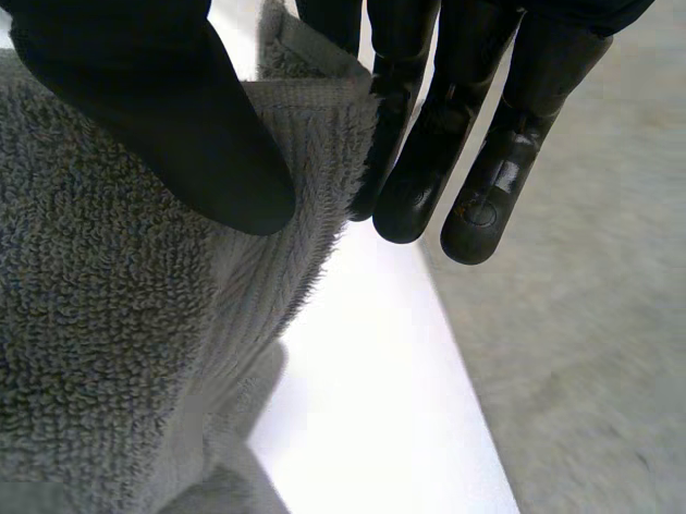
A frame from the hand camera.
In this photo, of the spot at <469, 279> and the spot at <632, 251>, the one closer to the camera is the spot at <632, 251>.
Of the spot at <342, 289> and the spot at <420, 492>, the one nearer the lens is the spot at <420, 492>.
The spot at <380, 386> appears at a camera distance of 455 millimetres.
